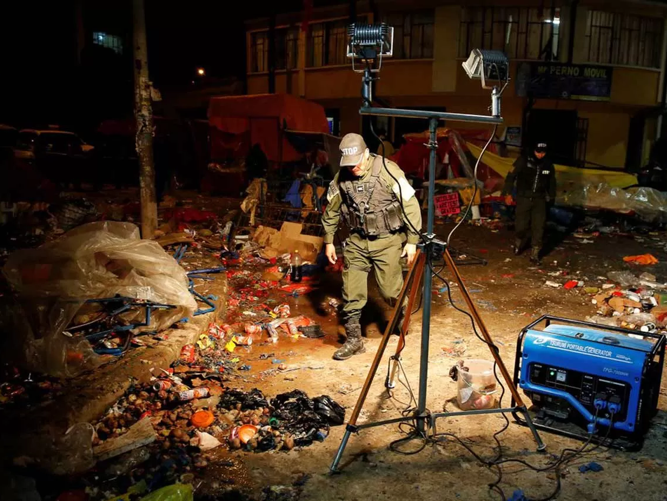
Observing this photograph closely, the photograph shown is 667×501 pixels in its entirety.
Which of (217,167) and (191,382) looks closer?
(191,382)

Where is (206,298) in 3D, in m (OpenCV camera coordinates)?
(-1.32, 0.50, 5.78)

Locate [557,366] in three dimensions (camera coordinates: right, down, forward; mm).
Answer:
(1457, 757, 3452)

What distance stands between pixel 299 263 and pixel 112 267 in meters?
2.79

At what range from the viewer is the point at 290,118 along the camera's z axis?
12.0 m

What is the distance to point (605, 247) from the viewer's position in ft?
30.9

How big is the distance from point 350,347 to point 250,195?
5.43 m

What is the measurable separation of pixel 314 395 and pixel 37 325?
2084 millimetres

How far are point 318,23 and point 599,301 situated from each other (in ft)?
56.9

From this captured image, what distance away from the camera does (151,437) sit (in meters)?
3.36

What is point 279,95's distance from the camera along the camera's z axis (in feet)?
39.1

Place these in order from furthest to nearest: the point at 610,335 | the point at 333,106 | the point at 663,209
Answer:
the point at 333,106, the point at 663,209, the point at 610,335

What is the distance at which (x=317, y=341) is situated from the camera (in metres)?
5.41

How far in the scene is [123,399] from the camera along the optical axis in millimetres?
3902

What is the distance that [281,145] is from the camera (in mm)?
12646

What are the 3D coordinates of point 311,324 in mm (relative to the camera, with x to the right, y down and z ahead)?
(-235, 794, 5848)

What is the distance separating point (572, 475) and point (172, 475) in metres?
2.25

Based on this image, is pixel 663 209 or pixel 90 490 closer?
pixel 90 490

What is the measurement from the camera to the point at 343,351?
190 inches

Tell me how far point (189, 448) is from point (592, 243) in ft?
28.5

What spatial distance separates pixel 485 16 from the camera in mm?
17641

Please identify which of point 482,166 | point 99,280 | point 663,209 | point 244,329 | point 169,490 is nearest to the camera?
point 169,490

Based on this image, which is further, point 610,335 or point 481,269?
point 481,269
